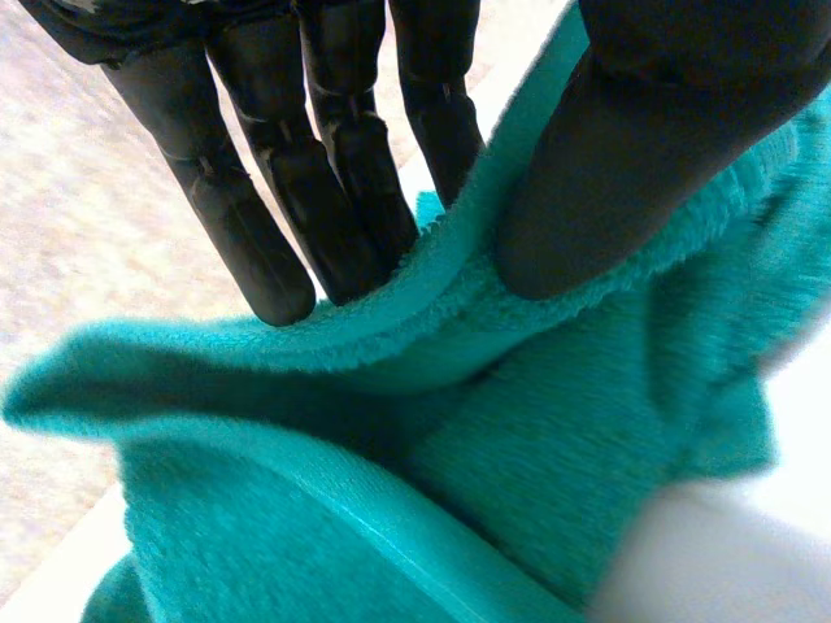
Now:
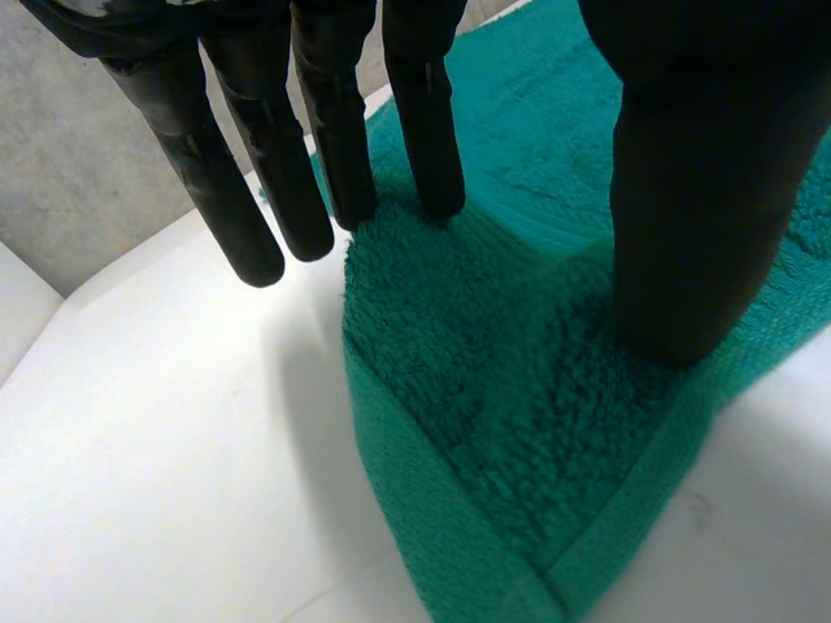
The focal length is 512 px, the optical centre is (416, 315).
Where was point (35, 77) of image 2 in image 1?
out of view
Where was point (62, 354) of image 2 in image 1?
out of view
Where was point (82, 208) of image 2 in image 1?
out of view
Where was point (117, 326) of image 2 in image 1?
out of view
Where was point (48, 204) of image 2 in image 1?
out of view
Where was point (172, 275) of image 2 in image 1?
out of view
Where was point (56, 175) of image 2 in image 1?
out of view
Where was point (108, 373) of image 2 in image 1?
out of view
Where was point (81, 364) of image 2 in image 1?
out of view
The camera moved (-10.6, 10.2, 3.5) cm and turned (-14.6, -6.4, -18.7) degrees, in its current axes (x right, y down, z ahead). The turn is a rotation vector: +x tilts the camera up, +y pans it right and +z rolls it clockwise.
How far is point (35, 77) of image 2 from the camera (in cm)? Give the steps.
In image 1: out of view, so can't triangulate
Estimated depth ≈ 47.8 cm
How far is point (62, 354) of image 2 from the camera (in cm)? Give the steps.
In image 1: out of view, so can't triangulate
Estimated depth ≈ 36.2 cm
